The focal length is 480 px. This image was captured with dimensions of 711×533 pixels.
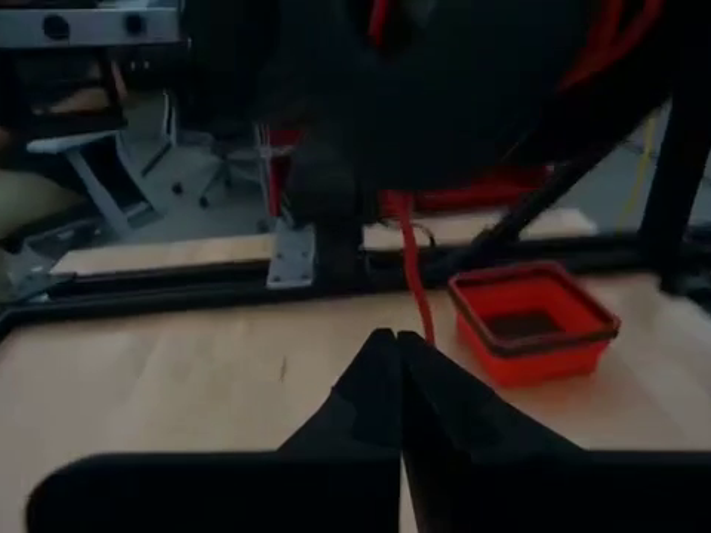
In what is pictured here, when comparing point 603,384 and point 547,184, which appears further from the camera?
point 547,184

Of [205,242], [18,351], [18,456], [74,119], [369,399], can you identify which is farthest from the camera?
[205,242]

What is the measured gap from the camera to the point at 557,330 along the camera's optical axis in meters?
0.446

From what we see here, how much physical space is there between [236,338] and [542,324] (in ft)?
0.985

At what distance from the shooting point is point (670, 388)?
38.6cm

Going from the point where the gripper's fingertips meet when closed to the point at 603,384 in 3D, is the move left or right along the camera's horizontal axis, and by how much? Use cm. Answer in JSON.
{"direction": "right", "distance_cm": 19.6}

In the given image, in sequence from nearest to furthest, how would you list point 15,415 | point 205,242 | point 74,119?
point 74,119, point 15,415, point 205,242

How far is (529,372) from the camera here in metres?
0.388

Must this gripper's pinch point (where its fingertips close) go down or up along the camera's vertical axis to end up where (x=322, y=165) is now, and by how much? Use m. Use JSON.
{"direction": "up", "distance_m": 0.118}

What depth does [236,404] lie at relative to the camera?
401 mm

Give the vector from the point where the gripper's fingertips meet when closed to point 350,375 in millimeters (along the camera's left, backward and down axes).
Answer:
(11, 28, -1)

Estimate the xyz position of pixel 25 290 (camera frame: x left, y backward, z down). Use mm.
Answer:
(378, -544, 28)

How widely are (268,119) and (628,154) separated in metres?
3.635

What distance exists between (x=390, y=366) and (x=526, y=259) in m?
0.512

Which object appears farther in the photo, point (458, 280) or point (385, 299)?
point (385, 299)

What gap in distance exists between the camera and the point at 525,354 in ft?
1.227

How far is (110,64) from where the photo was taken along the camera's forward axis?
14.3 cm

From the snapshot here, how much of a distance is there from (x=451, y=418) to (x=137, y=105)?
5.38 inches

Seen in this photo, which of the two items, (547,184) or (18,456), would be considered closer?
(18,456)

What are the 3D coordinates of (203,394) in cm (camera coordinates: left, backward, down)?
(13.2, -41.4, 11.1)

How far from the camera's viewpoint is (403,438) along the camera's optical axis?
85 mm

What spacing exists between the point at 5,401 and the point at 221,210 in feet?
8.009

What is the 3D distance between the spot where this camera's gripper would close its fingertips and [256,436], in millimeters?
297

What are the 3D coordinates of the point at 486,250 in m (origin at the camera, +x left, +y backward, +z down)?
(-0.143, -0.523, -0.017)

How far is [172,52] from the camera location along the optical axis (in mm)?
148

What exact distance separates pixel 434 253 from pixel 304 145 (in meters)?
0.203

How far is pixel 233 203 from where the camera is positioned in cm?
286.1
